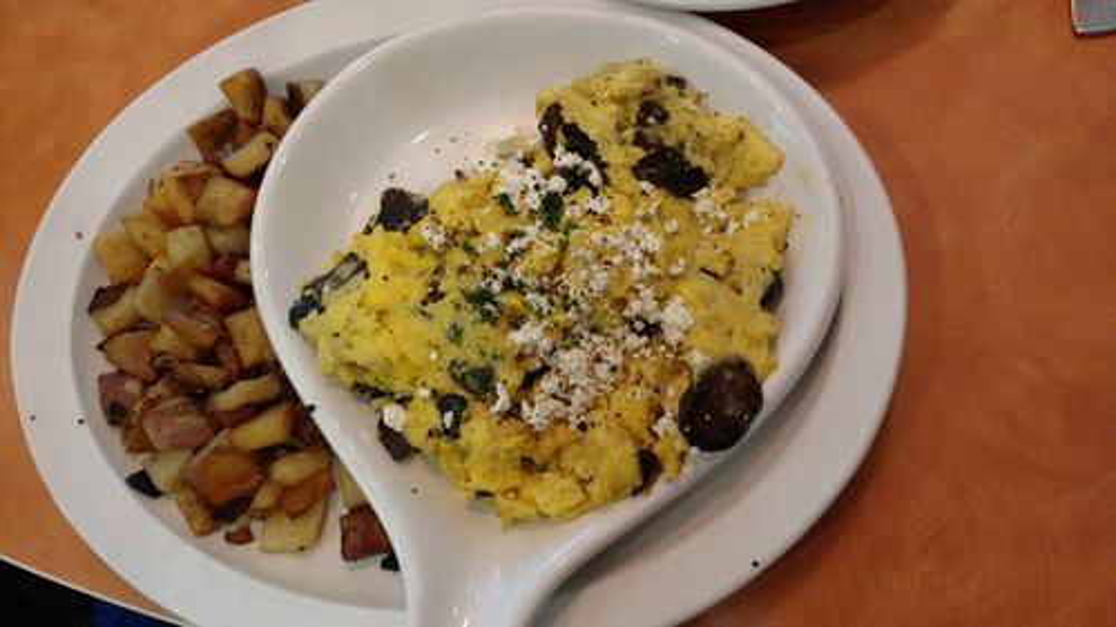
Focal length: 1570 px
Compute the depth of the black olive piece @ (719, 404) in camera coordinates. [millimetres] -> 485
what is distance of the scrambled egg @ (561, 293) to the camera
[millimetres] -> 507
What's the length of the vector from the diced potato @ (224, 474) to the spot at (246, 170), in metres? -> 0.114
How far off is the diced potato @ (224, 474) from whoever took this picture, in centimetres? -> 55.4
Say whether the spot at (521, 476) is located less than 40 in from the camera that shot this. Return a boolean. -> True
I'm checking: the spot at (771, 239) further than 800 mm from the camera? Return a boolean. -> False
